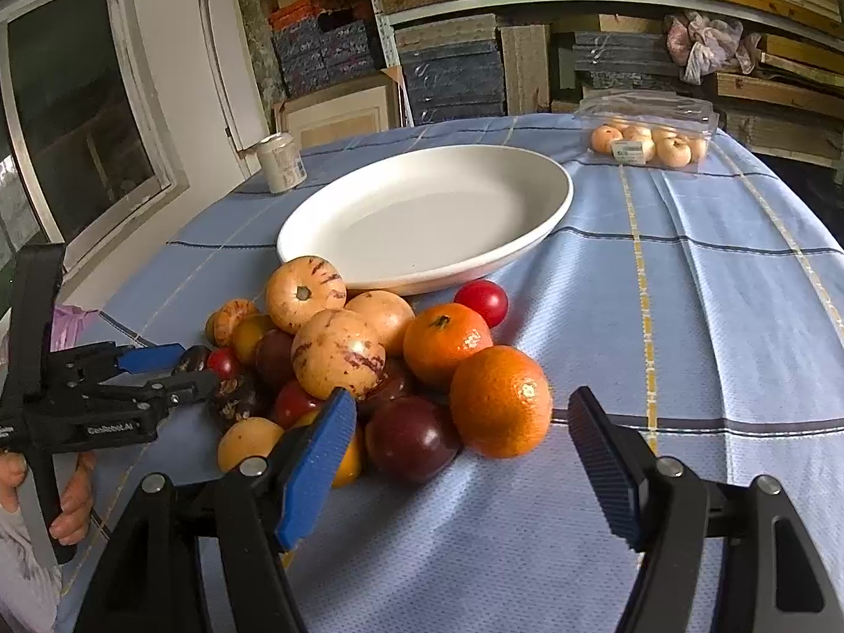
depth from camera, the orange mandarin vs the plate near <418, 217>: closer
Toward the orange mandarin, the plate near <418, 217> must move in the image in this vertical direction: down.
